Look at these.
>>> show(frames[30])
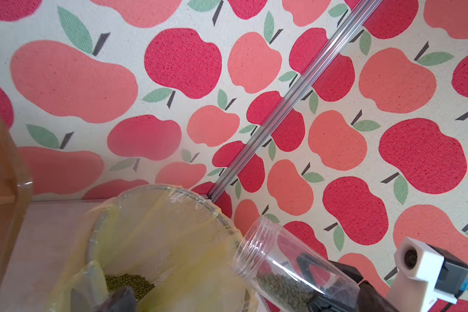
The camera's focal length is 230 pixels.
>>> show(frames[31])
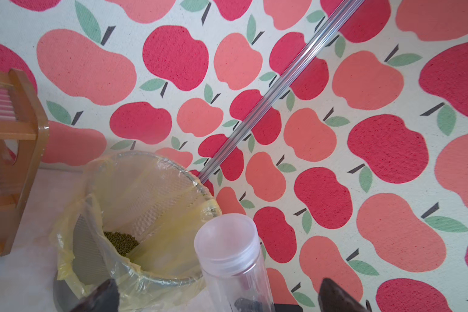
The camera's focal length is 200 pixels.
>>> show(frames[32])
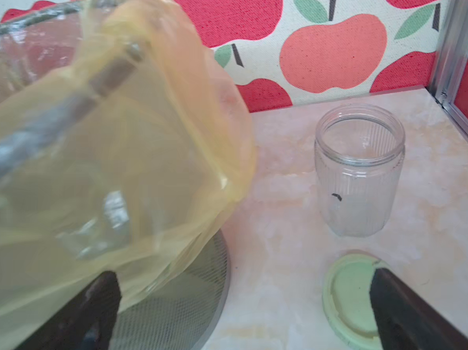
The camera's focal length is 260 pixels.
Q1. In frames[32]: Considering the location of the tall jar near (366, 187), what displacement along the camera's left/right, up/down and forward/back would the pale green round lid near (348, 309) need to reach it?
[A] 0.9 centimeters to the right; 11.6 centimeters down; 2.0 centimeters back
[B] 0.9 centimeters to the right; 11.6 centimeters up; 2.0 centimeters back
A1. B

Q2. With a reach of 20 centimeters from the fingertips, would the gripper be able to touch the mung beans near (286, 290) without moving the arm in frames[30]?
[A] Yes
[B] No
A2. A

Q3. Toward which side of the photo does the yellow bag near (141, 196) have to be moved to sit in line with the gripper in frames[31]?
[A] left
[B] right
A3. B

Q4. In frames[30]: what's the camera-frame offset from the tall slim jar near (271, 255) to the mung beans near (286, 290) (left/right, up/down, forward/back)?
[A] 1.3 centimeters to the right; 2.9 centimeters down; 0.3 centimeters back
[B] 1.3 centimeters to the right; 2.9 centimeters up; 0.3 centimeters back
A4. A

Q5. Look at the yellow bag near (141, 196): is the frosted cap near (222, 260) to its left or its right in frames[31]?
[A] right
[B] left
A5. A

